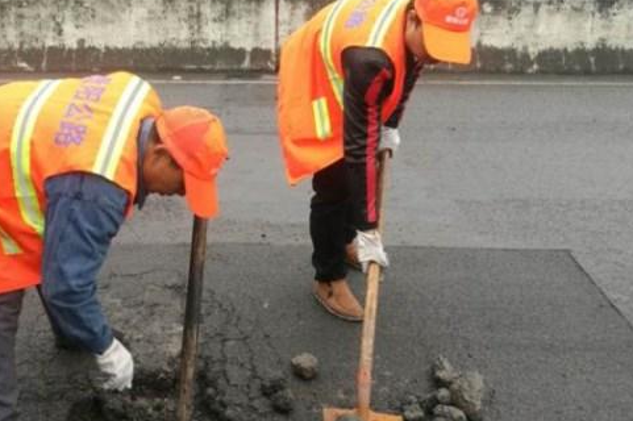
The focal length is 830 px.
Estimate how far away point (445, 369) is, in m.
3.44
